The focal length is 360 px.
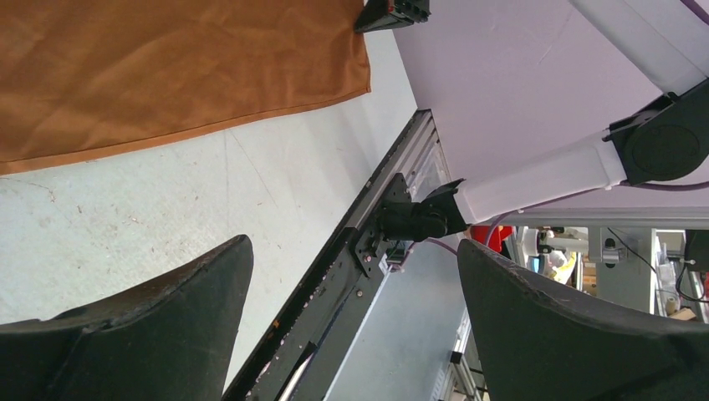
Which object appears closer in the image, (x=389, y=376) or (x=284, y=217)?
(x=284, y=217)

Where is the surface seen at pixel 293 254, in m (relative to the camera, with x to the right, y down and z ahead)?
(-0.078, 0.064, 0.443)

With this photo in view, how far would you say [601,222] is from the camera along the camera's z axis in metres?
0.802

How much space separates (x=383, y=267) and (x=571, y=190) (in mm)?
307

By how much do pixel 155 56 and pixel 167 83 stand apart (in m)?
0.024

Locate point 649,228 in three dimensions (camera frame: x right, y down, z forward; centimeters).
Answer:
(64.0, 5.7, 77.7)

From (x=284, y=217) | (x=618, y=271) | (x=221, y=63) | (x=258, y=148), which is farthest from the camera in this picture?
(x=618, y=271)

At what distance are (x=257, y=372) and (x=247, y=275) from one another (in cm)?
30.3

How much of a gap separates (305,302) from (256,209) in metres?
0.142

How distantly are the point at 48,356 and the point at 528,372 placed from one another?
9.6cm

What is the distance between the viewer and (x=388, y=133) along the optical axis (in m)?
0.643

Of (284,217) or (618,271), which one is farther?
(618,271)

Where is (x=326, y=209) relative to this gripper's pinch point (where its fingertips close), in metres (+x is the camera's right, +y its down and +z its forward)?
(-0.040, -0.008, 0.349)

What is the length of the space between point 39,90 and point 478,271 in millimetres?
303

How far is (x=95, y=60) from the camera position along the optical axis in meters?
0.271

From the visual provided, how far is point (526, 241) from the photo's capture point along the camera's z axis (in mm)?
1436

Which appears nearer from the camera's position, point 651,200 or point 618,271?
point 651,200

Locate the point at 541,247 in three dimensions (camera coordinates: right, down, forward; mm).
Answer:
(771, 190, 1491)

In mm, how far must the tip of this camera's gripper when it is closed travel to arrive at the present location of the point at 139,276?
235

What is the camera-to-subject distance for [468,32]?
66.2 cm

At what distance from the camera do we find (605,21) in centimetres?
35.4

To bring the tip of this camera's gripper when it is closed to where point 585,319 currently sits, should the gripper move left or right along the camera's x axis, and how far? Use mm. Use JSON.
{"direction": "right", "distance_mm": 45}

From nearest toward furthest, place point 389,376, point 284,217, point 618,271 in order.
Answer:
point 284,217 → point 389,376 → point 618,271

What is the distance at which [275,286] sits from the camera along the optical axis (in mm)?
418

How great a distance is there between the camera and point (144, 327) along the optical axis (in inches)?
2.92

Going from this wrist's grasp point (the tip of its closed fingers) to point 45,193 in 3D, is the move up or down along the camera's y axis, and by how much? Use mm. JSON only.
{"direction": "up", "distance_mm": 24}

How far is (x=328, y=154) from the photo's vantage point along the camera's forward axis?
50.5 cm
